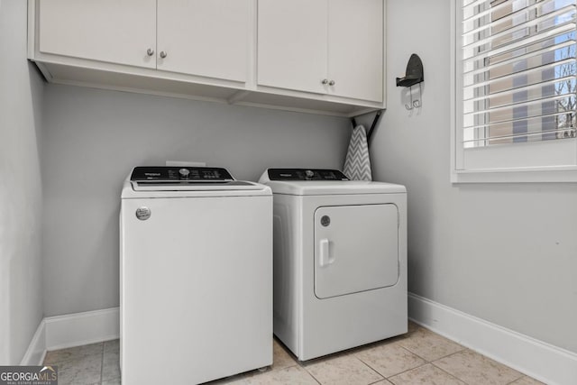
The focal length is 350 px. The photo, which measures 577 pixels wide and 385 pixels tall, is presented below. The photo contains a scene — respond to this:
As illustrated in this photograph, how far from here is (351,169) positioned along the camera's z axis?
2.48 metres

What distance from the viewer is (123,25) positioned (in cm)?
158

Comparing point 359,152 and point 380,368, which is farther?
point 359,152

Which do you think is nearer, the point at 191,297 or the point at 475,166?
the point at 191,297

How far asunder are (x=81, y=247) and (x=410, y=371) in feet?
5.79

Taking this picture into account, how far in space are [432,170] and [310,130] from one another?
0.87 metres

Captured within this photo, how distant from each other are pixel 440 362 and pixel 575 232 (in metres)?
0.82

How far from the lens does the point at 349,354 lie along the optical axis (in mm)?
1756

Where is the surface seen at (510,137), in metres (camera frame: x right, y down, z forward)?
(1.01, -0.25, 1.59)

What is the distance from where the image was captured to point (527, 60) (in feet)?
5.26

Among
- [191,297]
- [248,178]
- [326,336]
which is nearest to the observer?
[191,297]

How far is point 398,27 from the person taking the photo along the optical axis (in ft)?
7.28

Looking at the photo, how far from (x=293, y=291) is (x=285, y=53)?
1276mm

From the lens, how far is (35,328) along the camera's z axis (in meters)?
1.61

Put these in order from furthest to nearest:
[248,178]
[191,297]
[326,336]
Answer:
[248,178]
[326,336]
[191,297]

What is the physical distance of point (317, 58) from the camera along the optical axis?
204 cm

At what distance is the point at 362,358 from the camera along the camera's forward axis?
1716 mm

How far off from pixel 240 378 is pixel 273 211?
80cm

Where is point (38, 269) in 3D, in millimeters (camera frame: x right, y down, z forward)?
(-1206, 369, 1683)

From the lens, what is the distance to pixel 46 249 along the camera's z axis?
5.88ft

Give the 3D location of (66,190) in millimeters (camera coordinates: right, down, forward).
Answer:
(-1160, -9, 1822)

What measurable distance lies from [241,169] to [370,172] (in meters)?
0.88

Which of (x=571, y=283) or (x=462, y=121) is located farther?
(x=462, y=121)
